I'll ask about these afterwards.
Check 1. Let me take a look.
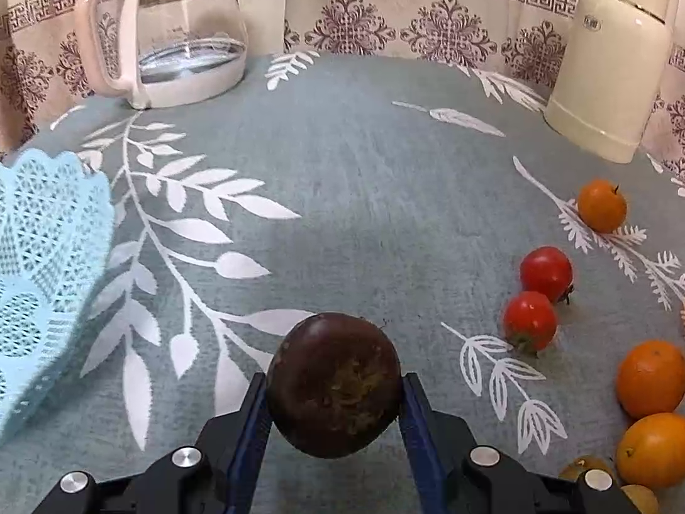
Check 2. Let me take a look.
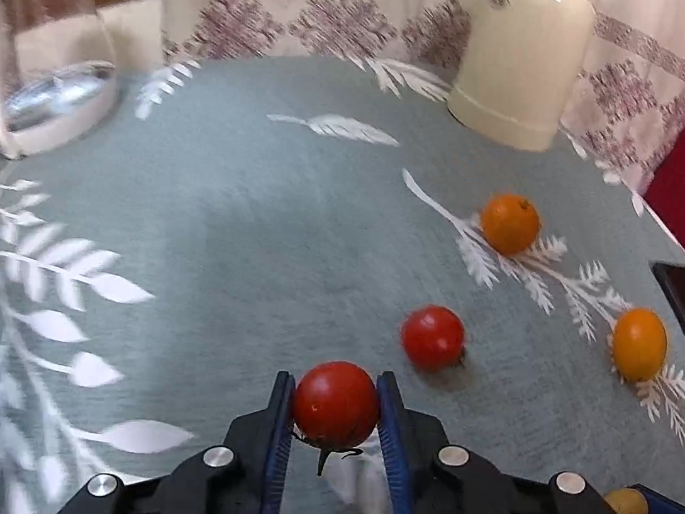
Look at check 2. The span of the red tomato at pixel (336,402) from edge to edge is 0.025 meters.
